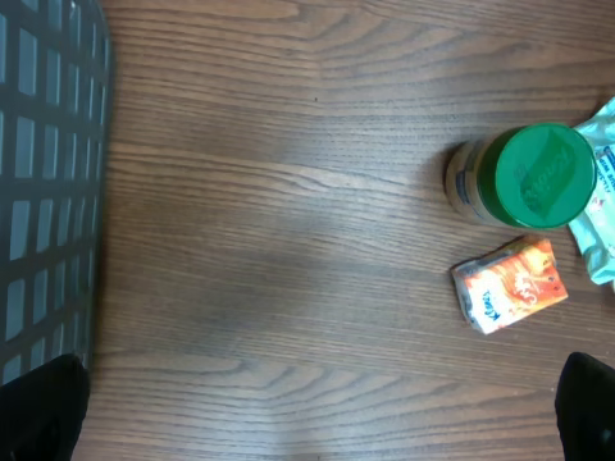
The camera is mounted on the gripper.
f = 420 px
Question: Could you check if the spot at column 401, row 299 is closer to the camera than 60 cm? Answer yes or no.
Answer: Yes.

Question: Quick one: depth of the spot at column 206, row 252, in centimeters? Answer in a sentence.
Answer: Its depth is about 33.1 cm.

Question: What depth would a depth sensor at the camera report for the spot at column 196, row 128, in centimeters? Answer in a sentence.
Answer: Its depth is about 32.2 cm.

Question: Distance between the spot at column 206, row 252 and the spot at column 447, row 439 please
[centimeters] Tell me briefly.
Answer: Looks like 25.8 cm.

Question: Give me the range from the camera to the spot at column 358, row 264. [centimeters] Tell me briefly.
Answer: Close to 33.8 cm.

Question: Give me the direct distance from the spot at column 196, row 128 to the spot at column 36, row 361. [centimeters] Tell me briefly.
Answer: Best guess: 19.0 cm.

